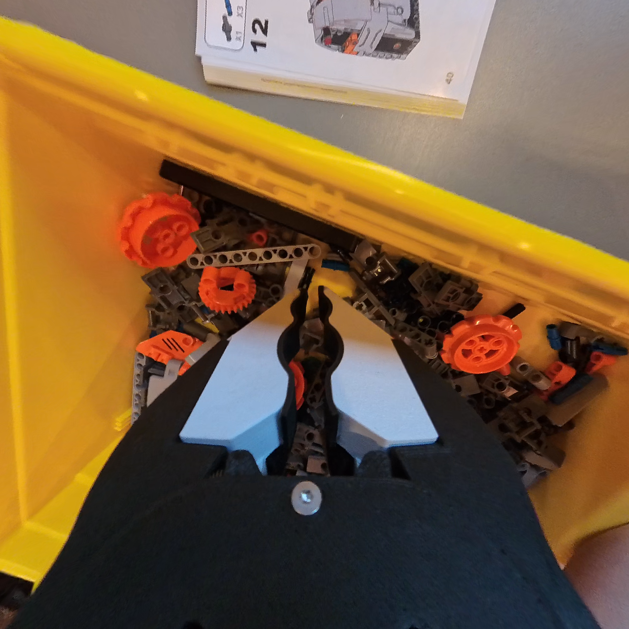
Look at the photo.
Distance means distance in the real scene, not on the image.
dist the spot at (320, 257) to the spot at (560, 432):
7.0 inches.
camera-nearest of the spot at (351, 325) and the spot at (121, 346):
The spot at (351, 325).
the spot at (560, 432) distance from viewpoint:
6.3 inches.
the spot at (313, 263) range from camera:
5.8 inches.
